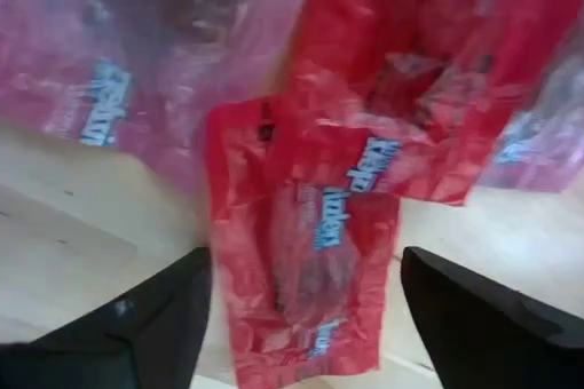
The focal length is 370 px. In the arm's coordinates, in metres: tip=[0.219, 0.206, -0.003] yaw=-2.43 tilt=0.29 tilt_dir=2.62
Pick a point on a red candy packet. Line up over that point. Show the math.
Red candy packet: pixel (305, 236)
Spot straight below the gripper: (318, 267)
Gap right in the picture ≈ -0.005 m
Gap up in the picture ≈ 0.016 m
Picture right, in the arm's axes = (cos(yaw), sin(yaw)) = (cos(-2.43), sin(-2.43)) = (-0.757, -0.653)
Picture up, in the arm's axes = (-sin(yaw), cos(yaw)) = (0.653, -0.757)
Move = gap right × picture right + gap up × picture up = -0.005 × (-0.757, -0.653) + 0.016 × (0.653, -0.757) = (0.014, -0.009) m
Goal = tip + move = (0.219, 0.206) + (0.014, -0.009) = (0.233, 0.197) m
Length of the move = √(0.014² + (-0.009)²) = 0.017 m
Lined up to begin with (within 0.02 m)? 0.017 < 0.02, so yes
